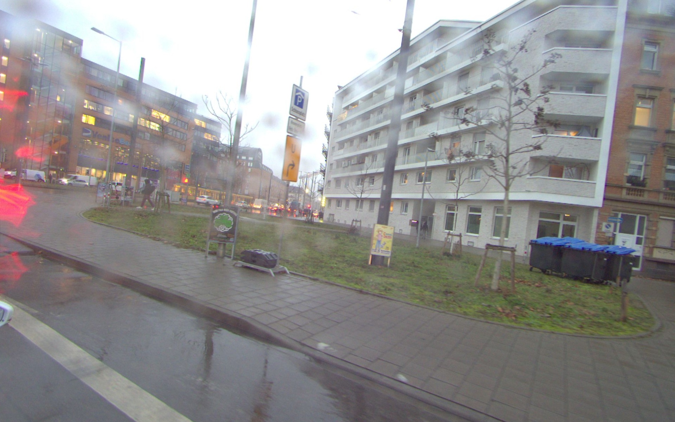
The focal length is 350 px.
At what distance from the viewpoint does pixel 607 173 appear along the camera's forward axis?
22830 mm

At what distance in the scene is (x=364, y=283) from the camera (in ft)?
25.4

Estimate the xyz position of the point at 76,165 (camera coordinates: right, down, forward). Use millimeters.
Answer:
(-58159, -11699, 76865)

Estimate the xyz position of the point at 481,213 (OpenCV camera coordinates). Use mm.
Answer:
(11805, -558, 28690)

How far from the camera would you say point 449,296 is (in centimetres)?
726

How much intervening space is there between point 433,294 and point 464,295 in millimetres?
693

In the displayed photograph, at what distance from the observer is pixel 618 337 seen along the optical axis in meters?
5.77

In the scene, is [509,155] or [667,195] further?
[667,195]

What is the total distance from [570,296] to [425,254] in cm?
737

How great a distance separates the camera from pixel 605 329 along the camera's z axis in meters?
6.23

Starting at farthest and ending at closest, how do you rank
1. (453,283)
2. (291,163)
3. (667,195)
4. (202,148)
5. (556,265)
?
(667,195) → (556,265) → (202,148) → (453,283) → (291,163)

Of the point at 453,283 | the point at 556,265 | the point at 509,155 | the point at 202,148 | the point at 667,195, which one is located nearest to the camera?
the point at 509,155

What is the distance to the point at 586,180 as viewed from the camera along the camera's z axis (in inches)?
946

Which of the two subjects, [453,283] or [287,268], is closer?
[287,268]

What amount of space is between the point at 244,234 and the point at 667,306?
14.1 m

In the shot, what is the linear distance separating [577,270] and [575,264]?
0.21 m

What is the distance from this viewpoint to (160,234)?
10776mm

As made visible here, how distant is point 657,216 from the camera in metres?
22.9

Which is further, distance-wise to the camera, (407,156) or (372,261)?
(407,156)

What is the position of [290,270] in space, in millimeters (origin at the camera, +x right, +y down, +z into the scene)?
(-1098, 1107, 7932)

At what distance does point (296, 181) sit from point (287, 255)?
132 inches

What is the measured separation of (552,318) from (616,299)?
4.74 metres

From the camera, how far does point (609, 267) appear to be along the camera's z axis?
42.6 feet
